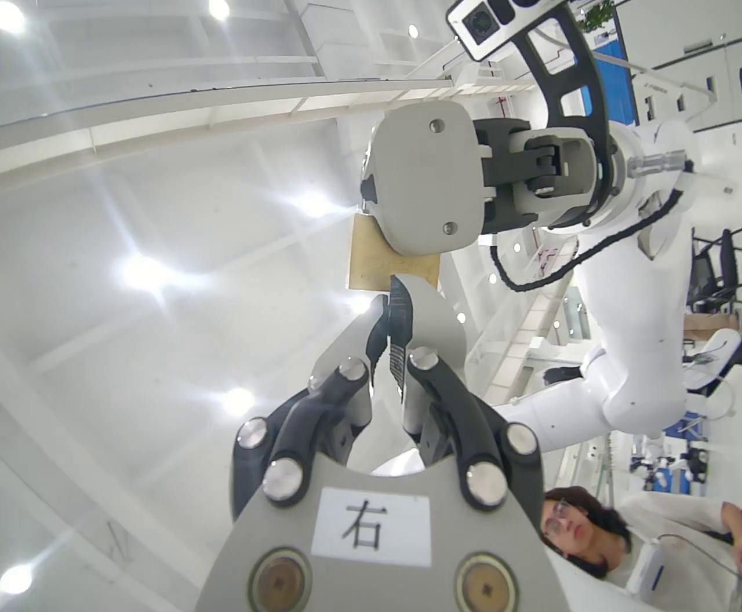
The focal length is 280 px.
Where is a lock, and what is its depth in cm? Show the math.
Pixel: (371, 255)
Opposite edges: (350, 251), (439, 257)
Span in the image = √((439 − 350)² + (257 − 251)²) = 89 px
Actual span ≈ 4.1 cm
Depth = focal length × actual span / span in the image = 280 × 4.1 / 89 = 12.9 cm
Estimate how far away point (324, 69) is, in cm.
379.6
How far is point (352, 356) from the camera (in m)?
0.088
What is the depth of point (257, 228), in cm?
346.5
